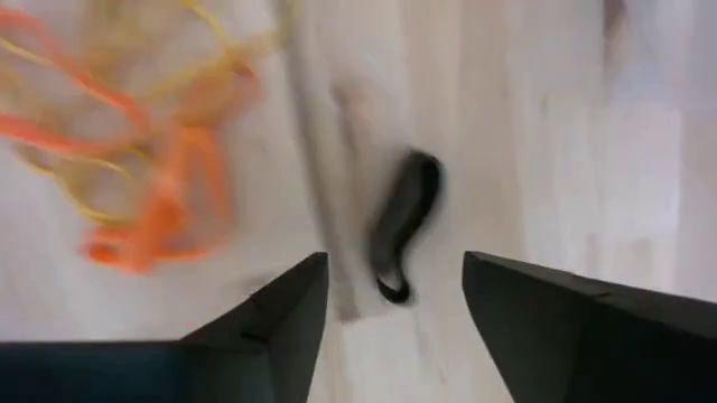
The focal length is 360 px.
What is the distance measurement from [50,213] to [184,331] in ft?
0.203

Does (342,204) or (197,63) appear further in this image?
(342,204)

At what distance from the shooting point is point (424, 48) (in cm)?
13.6

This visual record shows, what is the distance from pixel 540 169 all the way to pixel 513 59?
48 mm

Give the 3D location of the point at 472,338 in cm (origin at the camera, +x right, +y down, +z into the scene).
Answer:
(5.3, 6.4, 17.1)

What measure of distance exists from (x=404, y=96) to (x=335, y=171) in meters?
0.039

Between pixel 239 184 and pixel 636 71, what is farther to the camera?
pixel 636 71

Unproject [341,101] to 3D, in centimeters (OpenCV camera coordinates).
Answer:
(-0.7, -3.8, 13.4)

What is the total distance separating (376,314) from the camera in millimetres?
157

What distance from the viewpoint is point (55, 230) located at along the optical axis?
12.3 cm

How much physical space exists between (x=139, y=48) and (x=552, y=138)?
161mm

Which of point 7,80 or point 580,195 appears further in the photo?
point 580,195

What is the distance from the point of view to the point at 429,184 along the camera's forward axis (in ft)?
0.482

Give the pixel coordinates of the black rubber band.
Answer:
(402, 225)

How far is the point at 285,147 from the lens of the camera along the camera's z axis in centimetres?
13.3

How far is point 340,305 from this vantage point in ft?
0.499

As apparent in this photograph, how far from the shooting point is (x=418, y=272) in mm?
157

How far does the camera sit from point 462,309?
16.6cm
